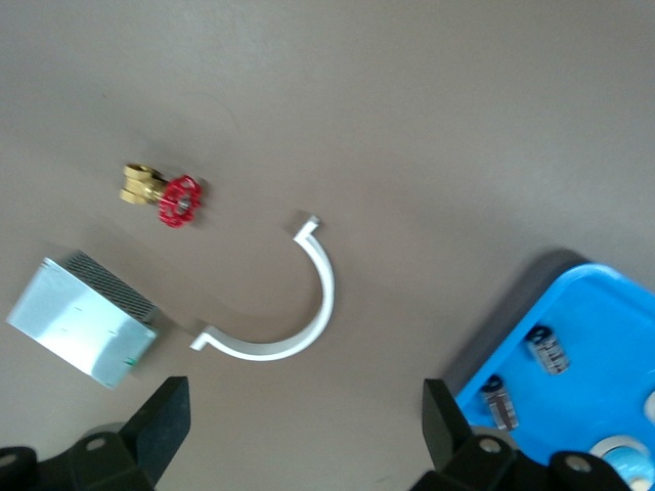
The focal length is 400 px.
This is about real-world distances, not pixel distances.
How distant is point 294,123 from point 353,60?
0.254ft

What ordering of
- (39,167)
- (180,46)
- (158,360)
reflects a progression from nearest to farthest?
(180,46) → (39,167) → (158,360)

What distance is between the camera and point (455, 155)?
14.97 inches

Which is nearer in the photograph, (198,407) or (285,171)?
(285,171)

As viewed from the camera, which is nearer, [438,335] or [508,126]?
[508,126]

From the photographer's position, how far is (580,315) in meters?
0.43

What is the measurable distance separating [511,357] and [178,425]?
0.40m

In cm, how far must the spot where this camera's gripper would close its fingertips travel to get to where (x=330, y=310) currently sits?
24.9

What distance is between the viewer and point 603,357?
17.35 inches

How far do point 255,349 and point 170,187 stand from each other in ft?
0.65

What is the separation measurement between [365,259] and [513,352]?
20.0 cm

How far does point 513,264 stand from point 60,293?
1.538 feet

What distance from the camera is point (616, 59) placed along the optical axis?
349mm

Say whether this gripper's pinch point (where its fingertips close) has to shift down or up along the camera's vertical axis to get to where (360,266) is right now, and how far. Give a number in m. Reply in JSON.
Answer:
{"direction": "up", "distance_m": 0.045}

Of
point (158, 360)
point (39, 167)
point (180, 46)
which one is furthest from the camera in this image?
point (158, 360)

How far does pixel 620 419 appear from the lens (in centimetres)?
46.3

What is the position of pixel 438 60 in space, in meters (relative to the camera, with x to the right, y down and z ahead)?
(0.097, -0.170, 0.354)

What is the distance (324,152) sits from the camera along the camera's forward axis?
384mm

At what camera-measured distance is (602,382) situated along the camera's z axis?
1.477 ft

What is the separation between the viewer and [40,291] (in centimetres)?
40.3

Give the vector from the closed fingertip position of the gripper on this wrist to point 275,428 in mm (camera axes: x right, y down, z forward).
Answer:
(-58, 161, 330)

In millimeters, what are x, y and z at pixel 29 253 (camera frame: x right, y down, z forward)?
(-331, 4, 431)

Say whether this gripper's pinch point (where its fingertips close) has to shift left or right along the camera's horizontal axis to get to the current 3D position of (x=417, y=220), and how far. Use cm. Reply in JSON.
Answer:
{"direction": "right", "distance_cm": 9.8}

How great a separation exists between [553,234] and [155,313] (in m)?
0.43

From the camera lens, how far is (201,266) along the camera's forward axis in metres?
0.43

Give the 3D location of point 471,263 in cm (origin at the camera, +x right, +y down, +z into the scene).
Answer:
(14.7, 1.4, 41.5)
